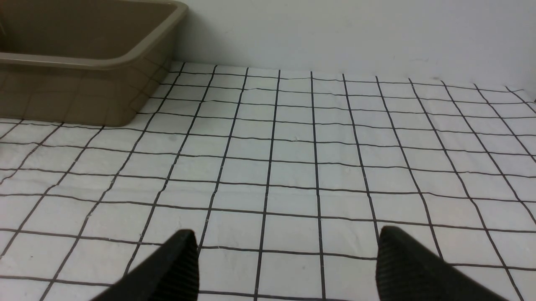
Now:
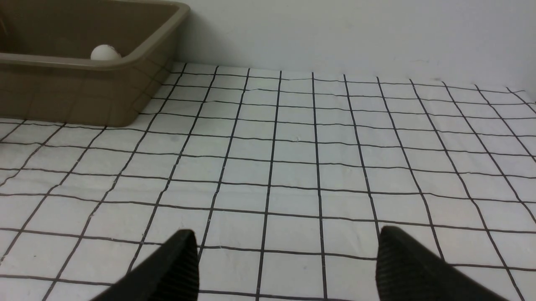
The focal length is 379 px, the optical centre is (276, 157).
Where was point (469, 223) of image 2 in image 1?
[468, 222]
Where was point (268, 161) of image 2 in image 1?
[266, 161]
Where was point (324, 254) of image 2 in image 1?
[322, 254]
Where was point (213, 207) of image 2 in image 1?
[211, 207]
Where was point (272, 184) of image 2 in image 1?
[270, 184]
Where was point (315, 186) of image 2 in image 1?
[314, 186]
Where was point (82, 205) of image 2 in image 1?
[79, 205]
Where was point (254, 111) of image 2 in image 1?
[252, 111]
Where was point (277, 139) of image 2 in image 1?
[275, 139]
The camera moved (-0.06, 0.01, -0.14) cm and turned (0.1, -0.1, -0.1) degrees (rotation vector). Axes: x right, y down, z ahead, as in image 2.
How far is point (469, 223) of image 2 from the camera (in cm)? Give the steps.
Same point in image 1: (468, 222)
Lens distortion: small
With the camera's turn undone = (468, 222) rotated by (-0.1, 0.1, 0.1) degrees = (469, 223)
Disparity in x = 469 − 469 = 0 px, too small to triangulate
Depth ≈ 33.0 cm
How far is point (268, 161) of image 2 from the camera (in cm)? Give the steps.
Same point in image 1: (266, 161)
Lens distortion: small
With the camera's turn undone = (266, 161) rotated by (-0.1, 0.1, 0.1) degrees = (267, 162)
Disparity in x = 267 − 268 = -1 px, too small to triangulate
Depth ≈ 39.2 cm
